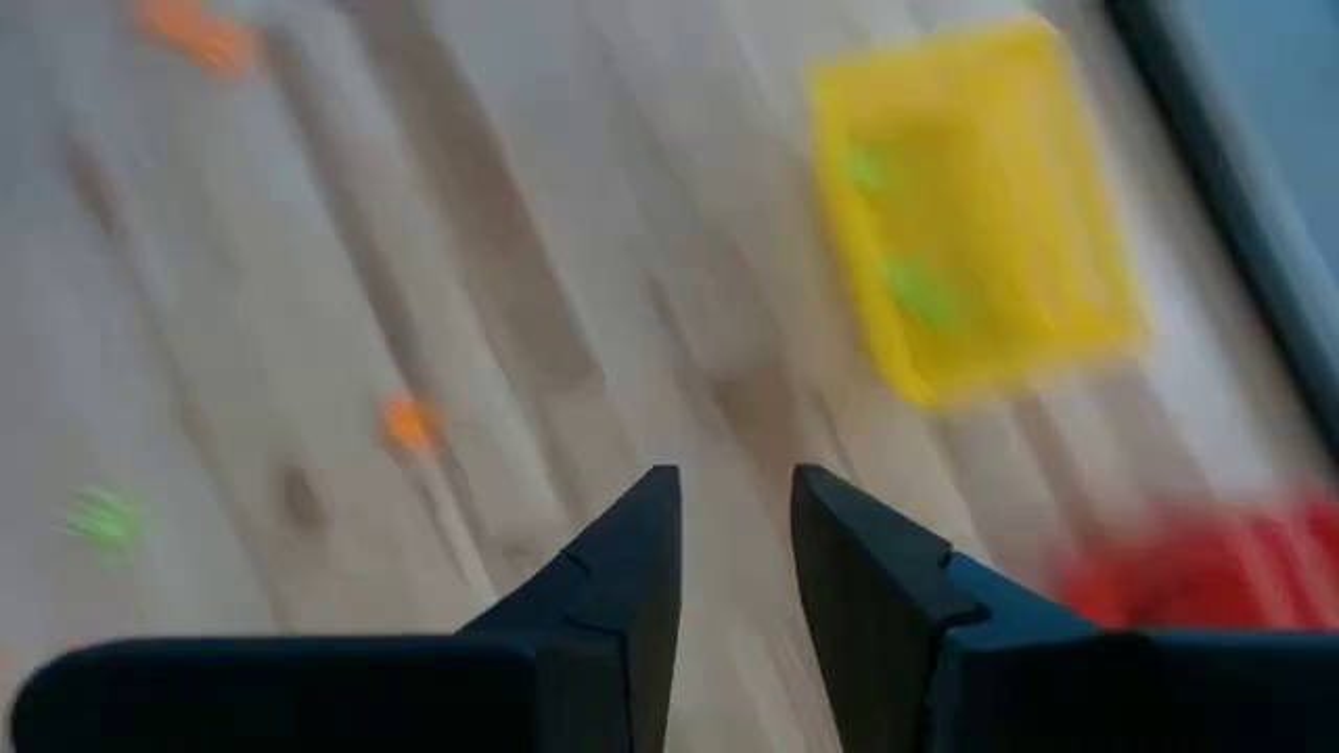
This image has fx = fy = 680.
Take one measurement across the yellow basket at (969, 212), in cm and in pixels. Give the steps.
Physical size ≈ 15.1 cm
Edge pixels: (922, 46), (1019, 386)
Size in the image = √((1019 − 922)² + (386 − 46)²) = 354 px
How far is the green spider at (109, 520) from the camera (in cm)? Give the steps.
Physical size ≈ 3.1 cm
Edge pixels: (79, 505), (140, 536)
Size in the image = √((140 − 79)² + (536 − 505)²) = 68 px
Distance = focal length × physical size / size in the image = 680 × 3.1 / 68 = 31.0 cm
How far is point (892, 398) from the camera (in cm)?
33.5
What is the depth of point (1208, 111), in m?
0.344
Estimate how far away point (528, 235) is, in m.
0.329
